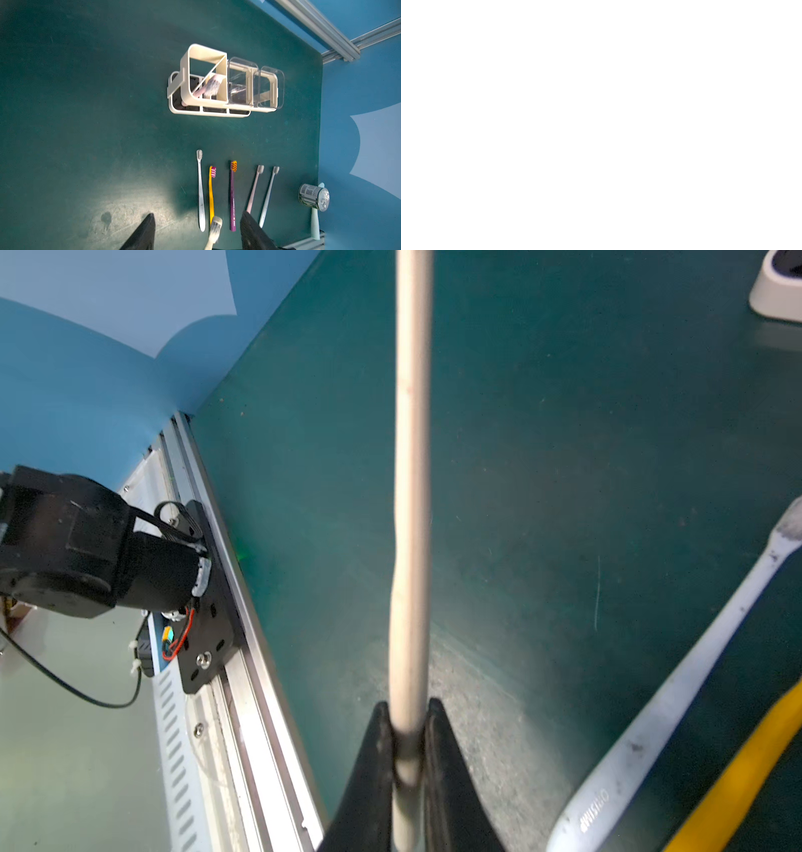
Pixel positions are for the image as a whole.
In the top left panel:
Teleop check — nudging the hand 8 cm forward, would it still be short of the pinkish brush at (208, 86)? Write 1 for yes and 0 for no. 1
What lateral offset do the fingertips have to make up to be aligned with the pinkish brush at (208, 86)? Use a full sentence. Centering the tool tip on the pinkish brush at (208, 86) calls for a sideways translation of 17 mm to the right.
